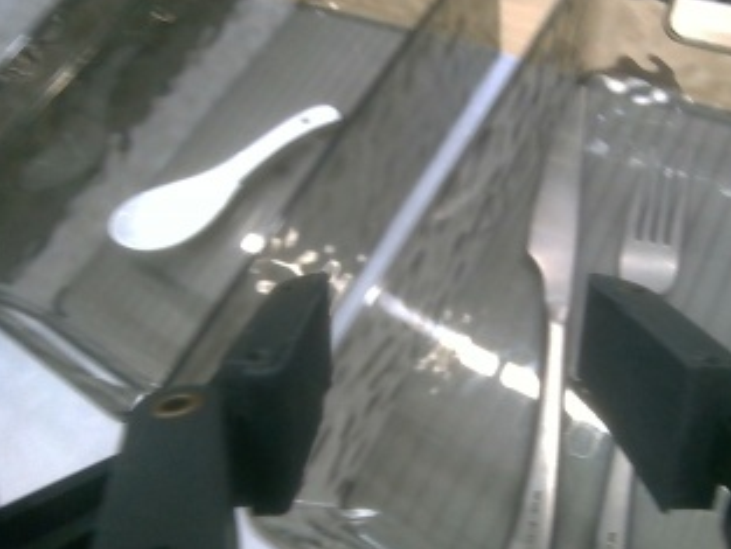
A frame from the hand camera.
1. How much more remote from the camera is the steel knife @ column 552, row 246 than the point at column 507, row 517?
Along the viewing axis, the steel knife @ column 552, row 246 lies beyond the point at column 507, row 517 by 34 millimetres.
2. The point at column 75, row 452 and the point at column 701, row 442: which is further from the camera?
Looking at the point at column 75, row 452 and the point at column 701, row 442, the one further back is the point at column 75, row 452.
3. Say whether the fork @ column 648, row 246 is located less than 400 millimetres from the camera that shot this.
Yep
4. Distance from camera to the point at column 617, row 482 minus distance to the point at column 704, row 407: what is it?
The distance from the camera to the point at column 617, row 482 exceeds that to the point at column 704, row 407 by 119 millimetres.
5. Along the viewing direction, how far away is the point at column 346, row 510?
The point at column 346, row 510 lies at roughly 206 millimetres from the camera.
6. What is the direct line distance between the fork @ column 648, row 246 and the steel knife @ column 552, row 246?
A string stretched from the fork @ column 648, row 246 to the steel knife @ column 552, row 246 would measure 43 millimetres.
